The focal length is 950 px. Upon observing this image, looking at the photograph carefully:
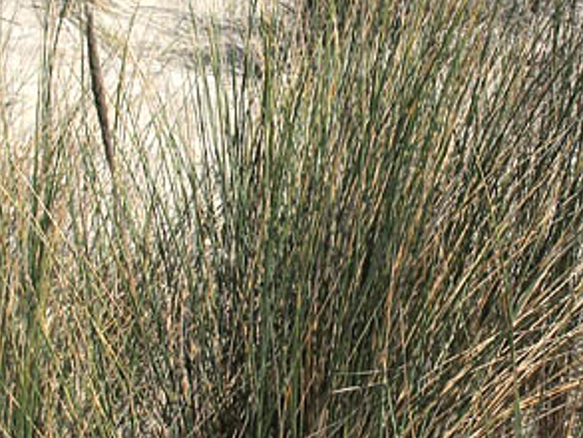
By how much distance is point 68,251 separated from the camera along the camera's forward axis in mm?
1741

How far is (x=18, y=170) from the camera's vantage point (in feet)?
5.34

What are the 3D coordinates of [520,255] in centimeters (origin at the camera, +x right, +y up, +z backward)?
(43, -7, -176)

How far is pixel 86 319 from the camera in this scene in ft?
5.02

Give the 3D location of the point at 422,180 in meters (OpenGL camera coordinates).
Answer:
(0.20, 0.06, -1.45)

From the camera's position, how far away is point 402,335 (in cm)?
144

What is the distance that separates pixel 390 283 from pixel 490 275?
306mm

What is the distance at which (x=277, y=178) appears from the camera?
4.70ft

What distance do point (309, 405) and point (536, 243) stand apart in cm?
57

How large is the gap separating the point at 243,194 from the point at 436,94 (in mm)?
398

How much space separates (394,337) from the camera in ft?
4.79

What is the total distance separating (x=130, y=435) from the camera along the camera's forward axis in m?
1.58

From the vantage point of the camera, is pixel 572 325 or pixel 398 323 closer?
pixel 398 323

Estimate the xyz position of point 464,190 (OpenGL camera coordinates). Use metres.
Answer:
(0.31, 0.05, -1.66)

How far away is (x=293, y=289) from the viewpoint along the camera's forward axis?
1.41 metres

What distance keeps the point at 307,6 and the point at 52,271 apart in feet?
4.79

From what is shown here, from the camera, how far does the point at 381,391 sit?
134 centimetres

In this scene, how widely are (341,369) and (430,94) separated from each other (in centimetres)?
50

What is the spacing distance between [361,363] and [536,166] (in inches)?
26.9

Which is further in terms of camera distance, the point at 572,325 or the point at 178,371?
the point at 572,325

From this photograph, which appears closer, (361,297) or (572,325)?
(361,297)
